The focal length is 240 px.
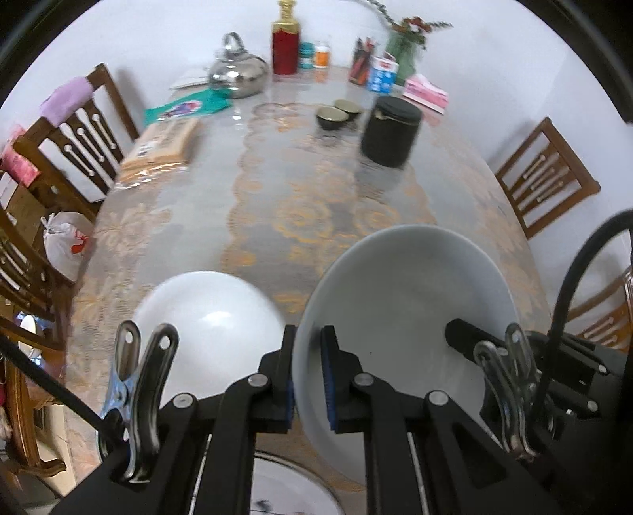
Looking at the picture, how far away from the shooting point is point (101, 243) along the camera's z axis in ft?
0.91

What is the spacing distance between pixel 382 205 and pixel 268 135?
0.789 ft

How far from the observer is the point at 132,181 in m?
0.32

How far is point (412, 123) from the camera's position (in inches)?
11.43

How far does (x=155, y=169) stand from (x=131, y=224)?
104 millimetres

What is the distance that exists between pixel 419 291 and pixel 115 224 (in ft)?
1.35

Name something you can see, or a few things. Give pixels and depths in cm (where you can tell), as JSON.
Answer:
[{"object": "large white bowl", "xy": [407, 317], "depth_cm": 14.1}, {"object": "plate", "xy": [292, 491]}, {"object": "counter", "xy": [300, 190], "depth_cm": 33.3}, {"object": "red bottle", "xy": [285, 43]}, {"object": "black lidded canister", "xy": [390, 131], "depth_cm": 31.1}, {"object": "steel kettle", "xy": [237, 71], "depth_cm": 39.0}]

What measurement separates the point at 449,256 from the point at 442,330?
5.4 centimetres

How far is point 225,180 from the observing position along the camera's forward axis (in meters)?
0.33

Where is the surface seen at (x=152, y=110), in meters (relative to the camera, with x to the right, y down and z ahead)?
(-0.395, -0.410, 0.426)

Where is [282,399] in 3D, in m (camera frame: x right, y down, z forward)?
(-0.008, 0.043, 0.072)

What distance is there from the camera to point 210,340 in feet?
0.71

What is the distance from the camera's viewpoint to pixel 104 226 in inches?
11.39

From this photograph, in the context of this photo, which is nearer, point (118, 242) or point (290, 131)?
point (118, 242)

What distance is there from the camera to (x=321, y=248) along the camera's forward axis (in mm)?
295

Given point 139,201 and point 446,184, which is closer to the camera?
point 139,201

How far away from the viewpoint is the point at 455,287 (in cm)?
12.7

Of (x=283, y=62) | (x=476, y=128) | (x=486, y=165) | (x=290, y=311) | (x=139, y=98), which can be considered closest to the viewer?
(x=290, y=311)
